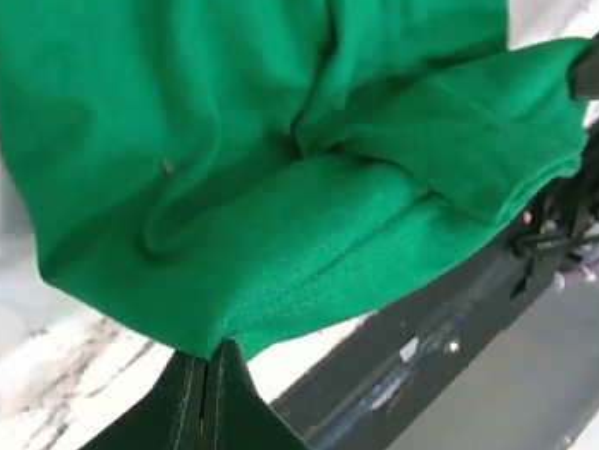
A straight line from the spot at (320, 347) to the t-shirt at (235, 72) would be 15.3cm long.
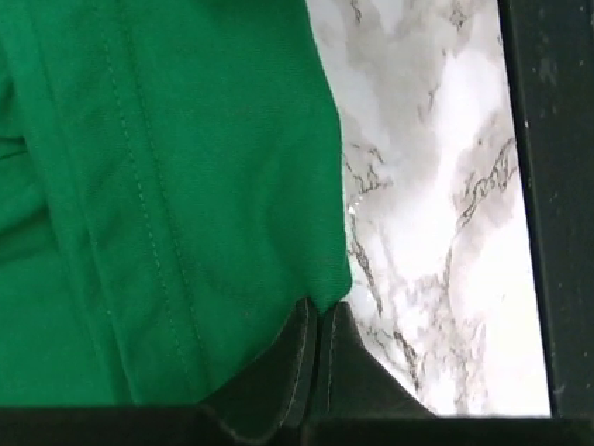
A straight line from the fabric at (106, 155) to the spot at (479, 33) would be 15.2cm long.
